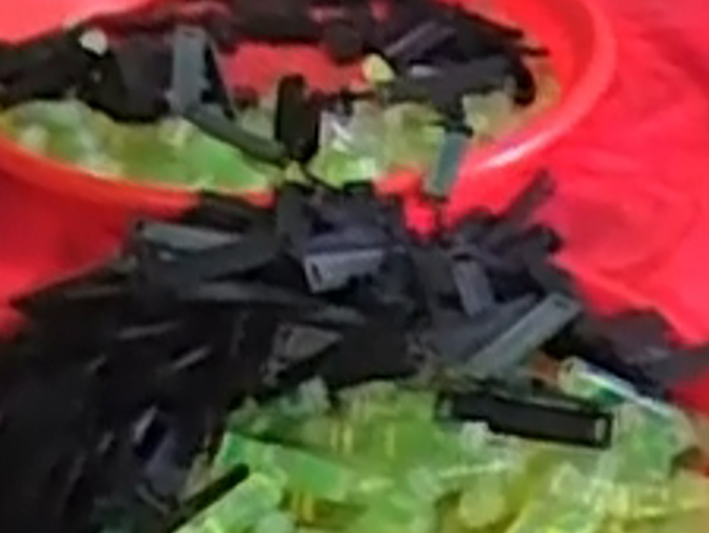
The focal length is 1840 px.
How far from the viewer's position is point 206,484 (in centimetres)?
46.3

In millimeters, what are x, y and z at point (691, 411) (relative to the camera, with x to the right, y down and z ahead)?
(91, 39, 495)

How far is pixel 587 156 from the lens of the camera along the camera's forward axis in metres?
0.677

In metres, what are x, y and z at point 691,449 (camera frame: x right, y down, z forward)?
(0.090, 0.049, 0.486)

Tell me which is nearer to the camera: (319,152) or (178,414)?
(178,414)

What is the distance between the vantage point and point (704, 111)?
0.705 m

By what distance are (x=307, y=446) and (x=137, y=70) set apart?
0.213m

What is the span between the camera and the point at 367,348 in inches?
19.36

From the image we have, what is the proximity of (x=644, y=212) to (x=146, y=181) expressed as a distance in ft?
0.565

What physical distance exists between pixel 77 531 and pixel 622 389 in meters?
0.149

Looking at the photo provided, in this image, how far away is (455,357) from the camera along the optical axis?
497mm

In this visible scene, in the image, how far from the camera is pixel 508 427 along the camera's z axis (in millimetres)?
474

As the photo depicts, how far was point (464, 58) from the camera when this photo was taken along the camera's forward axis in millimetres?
722

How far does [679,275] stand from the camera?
0.597 m

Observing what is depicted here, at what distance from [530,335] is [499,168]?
156 mm

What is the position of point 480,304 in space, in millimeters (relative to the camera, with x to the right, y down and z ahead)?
(35, 10, 504)

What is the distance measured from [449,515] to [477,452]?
17 millimetres

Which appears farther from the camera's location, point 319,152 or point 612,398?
point 319,152

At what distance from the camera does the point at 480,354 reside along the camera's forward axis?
1.630 ft
